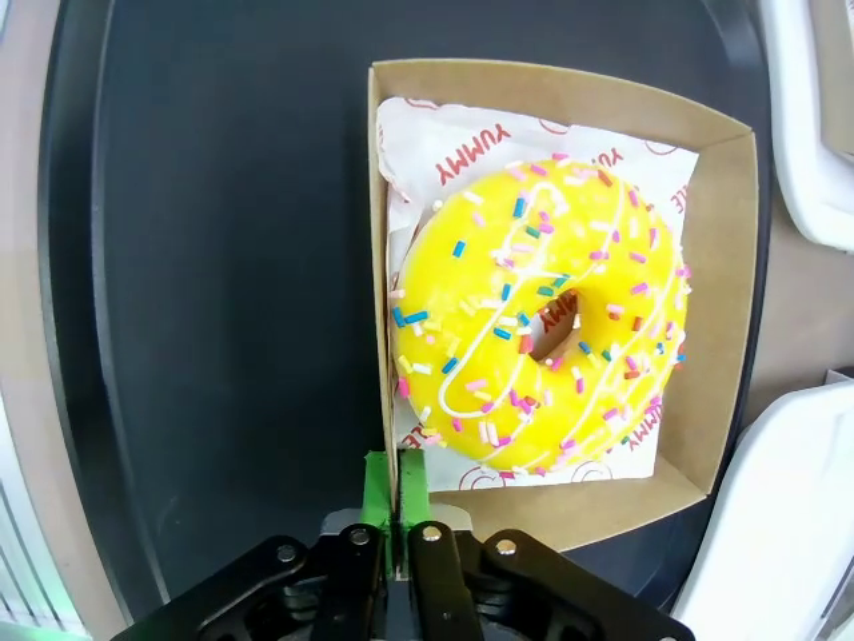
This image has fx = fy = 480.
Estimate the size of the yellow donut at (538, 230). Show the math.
Real size ≈ 8.1 cm
Edges: (465, 454), (615, 178)
Apparent size = √((615 - 465)² + (454 - 178)²) = 314 px
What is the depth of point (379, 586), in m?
0.084
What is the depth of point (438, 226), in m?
0.109
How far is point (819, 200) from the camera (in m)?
0.168
